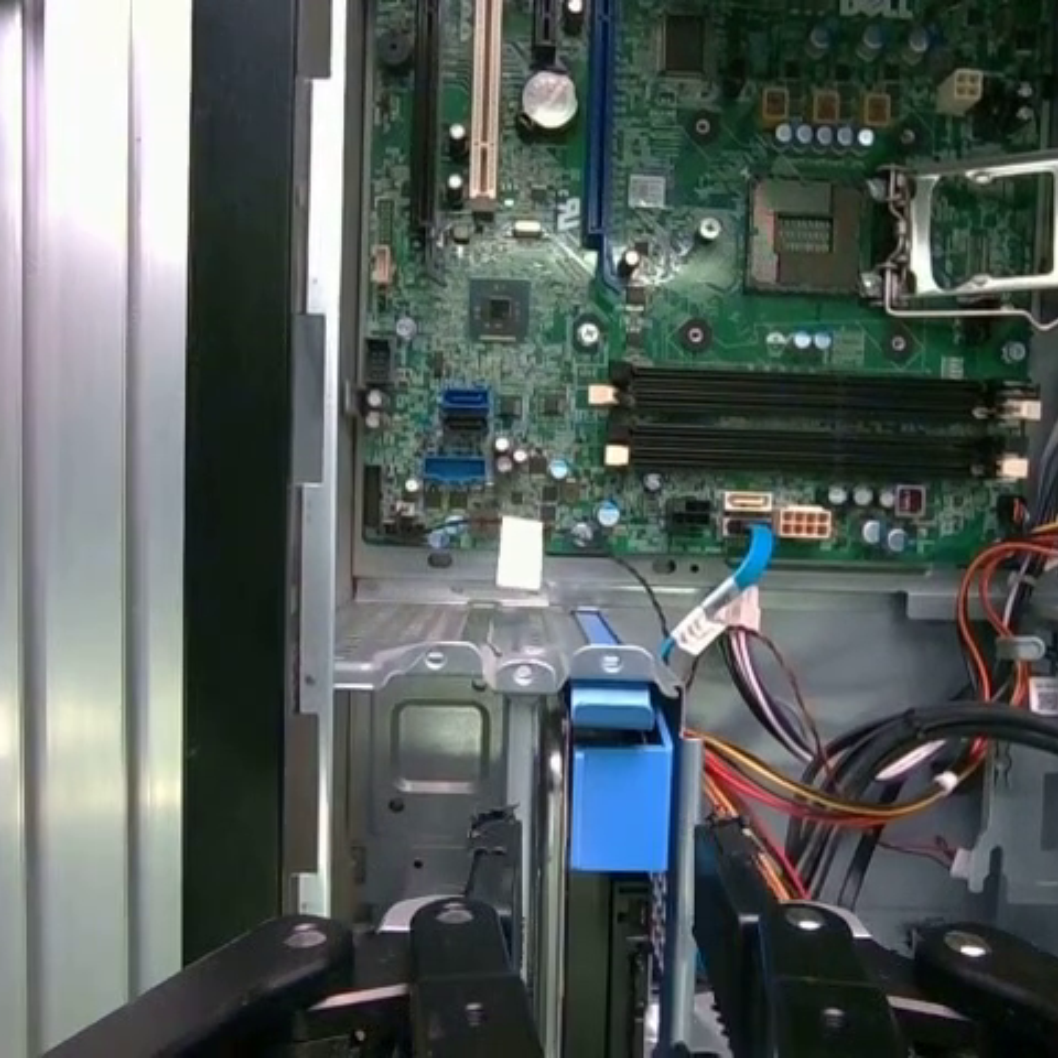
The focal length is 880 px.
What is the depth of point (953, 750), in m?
0.320
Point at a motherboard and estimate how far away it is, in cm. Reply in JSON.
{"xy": [653, 336], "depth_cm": 31.8}
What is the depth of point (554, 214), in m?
0.315
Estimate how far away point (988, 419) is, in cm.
31.8
